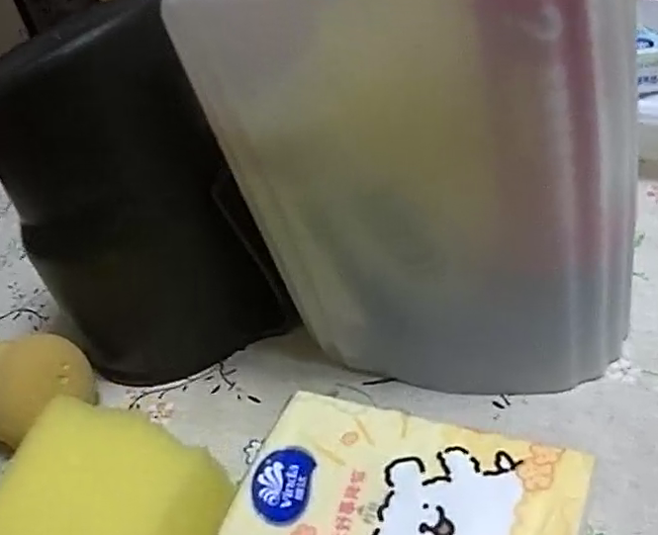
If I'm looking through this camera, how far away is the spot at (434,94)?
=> 0.116 m
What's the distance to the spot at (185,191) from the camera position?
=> 0.173 m
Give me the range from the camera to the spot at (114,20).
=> 0.147 m
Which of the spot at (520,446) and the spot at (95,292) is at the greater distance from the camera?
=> The spot at (95,292)
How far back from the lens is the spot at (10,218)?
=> 0.351 m
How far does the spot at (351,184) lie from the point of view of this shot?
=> 0.135 m
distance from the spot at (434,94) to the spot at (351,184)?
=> 0.030 m
